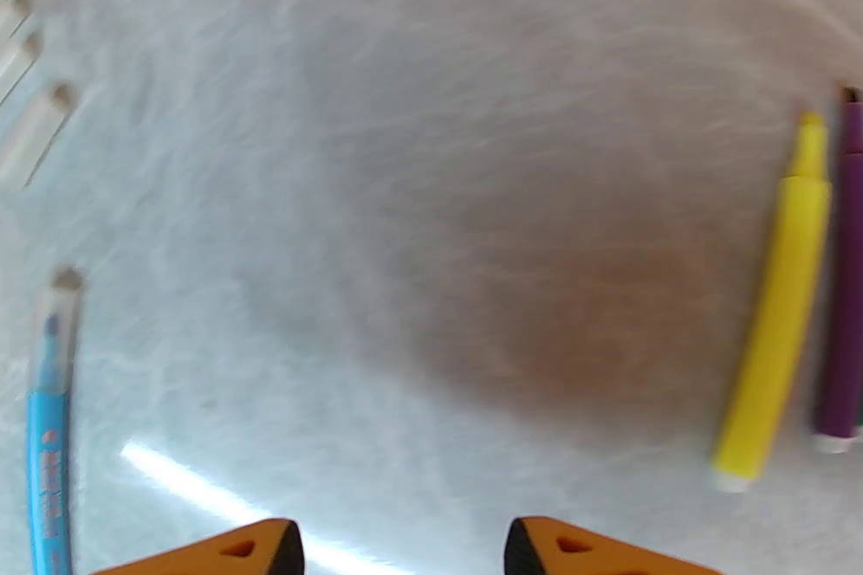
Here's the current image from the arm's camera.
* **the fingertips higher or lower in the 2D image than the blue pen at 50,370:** lower
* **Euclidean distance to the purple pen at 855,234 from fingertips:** 163 mm
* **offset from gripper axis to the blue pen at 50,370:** 121 mm left, then 36 mm down
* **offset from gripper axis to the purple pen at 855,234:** 147 mm right, then 22 mm up
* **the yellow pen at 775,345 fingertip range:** 123 mm
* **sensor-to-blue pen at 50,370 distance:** 174 mm
